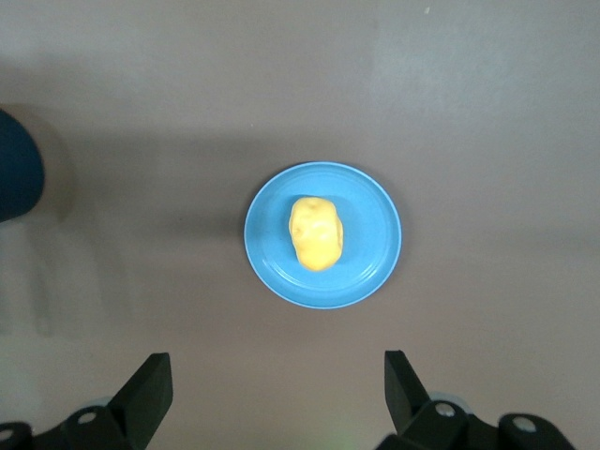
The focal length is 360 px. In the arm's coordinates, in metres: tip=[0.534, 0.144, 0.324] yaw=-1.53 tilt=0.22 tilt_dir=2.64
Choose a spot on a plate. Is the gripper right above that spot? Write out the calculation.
Plate: at (367, 213)
Where the gripper would land: (317, 208)
Error right in the picture ≈ 0.060 m
Error up in the picture ≈ -0.014 m
Picture right, in the arm's axes = (cos(yaw), sin(yaw)) = (cos(-1.53), sin(-1.53)) = (0.041, -0.999)
Picture up, in the arm's axes = (-sin(yaw), cos(yaw)) = (0.999, 0.041)
Move = error right · picture right + error up · picture up = 0.060 · (0.041, -0.999) + (-0.014) · (0.999, 0.041) = (-0.012, -0.061) m
Target = tip + move = (0.534, 0.144) + (-0.012, -0.061) = (0.522, 0.083) m
Length of the move = √((-0.012)² + (-0.061)²) = 0.062 m
Lined up (within 0.02 m)? 0.062 ≥ 0.02, so no
